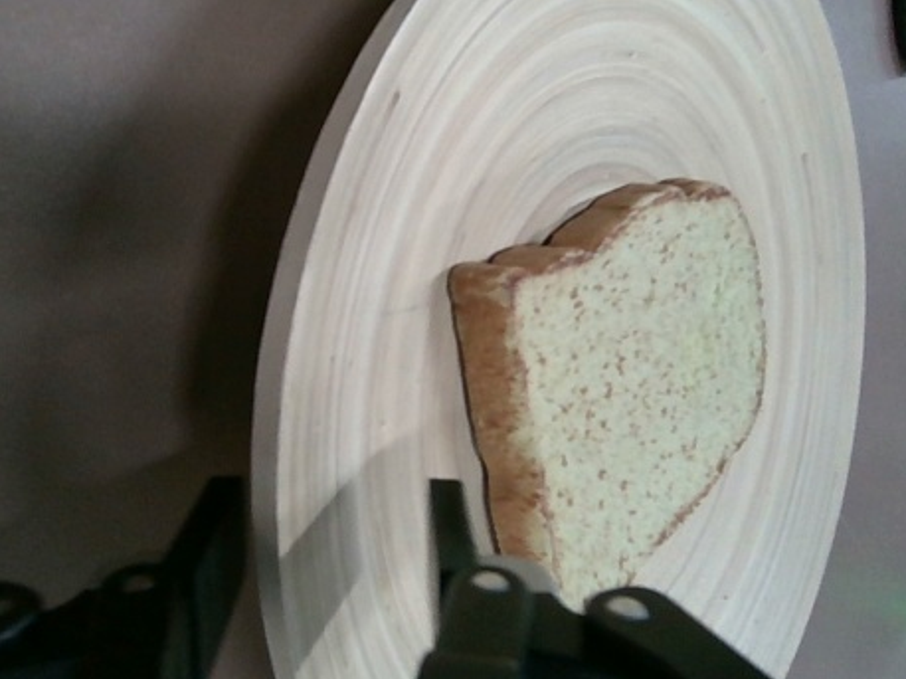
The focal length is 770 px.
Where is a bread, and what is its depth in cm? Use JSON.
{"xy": [610, 339], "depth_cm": 22.2}
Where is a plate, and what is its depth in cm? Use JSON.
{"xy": [620, 28], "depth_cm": 22.9}
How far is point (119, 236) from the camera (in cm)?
15.8
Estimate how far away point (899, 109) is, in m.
0.492
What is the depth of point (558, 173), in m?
0.228
